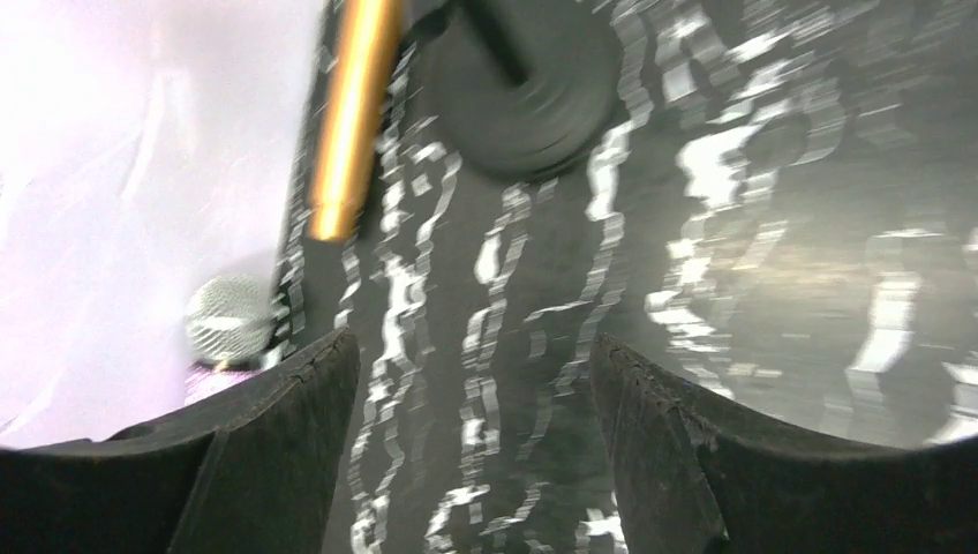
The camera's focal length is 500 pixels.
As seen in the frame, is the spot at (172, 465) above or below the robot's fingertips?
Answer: below
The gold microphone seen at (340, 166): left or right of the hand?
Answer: left
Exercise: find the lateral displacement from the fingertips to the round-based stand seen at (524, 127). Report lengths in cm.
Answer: right 3 centimeters
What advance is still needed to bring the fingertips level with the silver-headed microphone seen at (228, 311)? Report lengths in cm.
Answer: 10 centimeters
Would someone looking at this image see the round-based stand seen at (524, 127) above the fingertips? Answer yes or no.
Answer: yes
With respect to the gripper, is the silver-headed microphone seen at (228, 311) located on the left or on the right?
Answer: left
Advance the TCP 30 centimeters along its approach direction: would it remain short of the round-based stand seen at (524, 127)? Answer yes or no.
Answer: no
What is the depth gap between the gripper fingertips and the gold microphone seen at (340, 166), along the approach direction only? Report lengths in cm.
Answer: 16 centimeters
